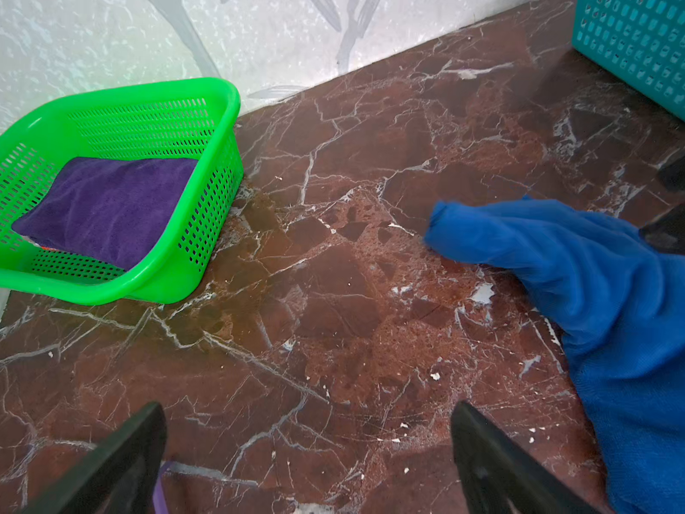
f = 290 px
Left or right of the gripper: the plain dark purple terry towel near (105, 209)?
It's left for the plain dark purple terry towel near (105, 209).
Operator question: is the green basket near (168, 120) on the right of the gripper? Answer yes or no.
no
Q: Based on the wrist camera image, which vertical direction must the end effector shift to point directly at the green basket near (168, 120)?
Should be up.
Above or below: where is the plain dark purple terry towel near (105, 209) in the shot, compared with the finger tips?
The plain dark purple terry towel near (105, 209) appears above the finger tips in the shot.
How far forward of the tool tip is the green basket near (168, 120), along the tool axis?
36.0 cm forward.
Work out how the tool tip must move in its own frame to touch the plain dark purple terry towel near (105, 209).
Measured from the fingertips in the end effector's frame, the plain dark purple terry towel near (105, 209) lies 25.0 cm left, 2.6 cm down and 28.9 cm forward.
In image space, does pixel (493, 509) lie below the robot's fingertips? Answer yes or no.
Yes.
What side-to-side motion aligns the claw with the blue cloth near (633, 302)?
It's 19.6 cm right.
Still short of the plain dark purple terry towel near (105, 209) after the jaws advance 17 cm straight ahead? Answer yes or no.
yes
